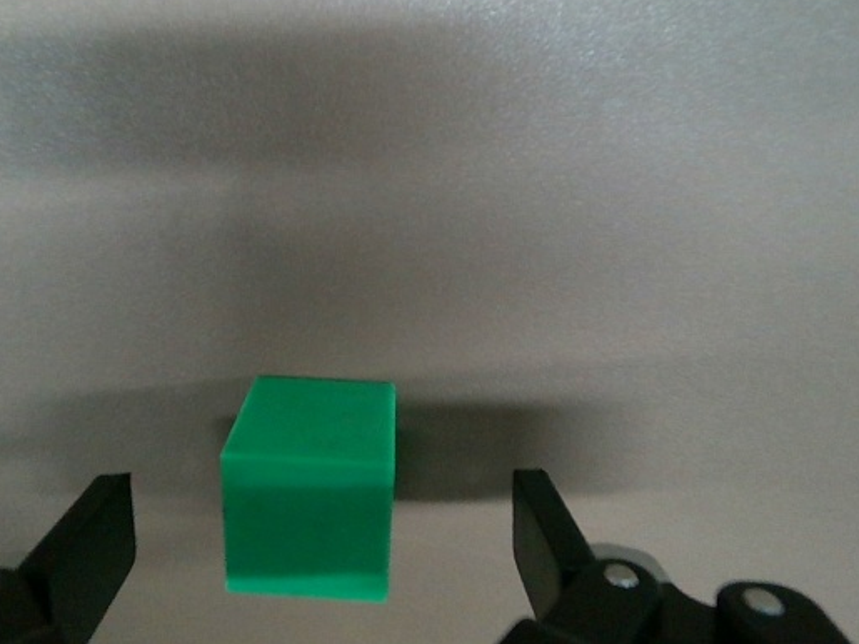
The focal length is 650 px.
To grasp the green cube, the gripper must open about 3.5 cm.
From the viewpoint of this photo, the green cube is 13.4 cm away.
